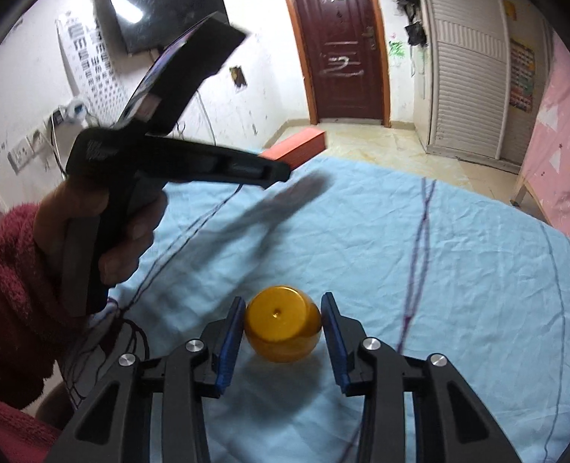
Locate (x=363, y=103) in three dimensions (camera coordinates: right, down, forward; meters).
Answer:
(0.848, -1.398, 2.140)

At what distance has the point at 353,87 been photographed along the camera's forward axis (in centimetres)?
203.9

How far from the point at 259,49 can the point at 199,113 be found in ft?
3.956

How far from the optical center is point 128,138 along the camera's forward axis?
0.081 metres

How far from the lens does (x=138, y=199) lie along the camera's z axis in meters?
0.123

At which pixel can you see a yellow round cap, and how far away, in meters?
(280, 327), 0.099 meters

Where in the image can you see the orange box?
(299, 146)

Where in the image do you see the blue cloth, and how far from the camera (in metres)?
(374,258), 0.165 metres

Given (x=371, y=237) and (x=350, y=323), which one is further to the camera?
(x=371, y=237)

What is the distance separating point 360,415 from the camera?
8.9cm

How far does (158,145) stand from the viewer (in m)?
0.093

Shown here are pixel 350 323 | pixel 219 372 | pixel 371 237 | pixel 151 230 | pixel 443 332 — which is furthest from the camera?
pixel 371 237

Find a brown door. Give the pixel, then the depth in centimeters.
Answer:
(344, 52), 177.9 centimeters

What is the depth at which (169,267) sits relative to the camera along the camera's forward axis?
0.193 metres

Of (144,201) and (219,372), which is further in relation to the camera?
(144,201)

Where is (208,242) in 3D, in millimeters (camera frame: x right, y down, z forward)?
(-71, 10, 208)

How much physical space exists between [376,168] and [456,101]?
190.2cm

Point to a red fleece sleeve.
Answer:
(13, 289)

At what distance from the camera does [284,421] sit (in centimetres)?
9.4

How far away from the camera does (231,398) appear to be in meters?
0.107

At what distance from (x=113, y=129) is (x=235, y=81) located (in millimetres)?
1835

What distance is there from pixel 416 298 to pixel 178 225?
23.6cm
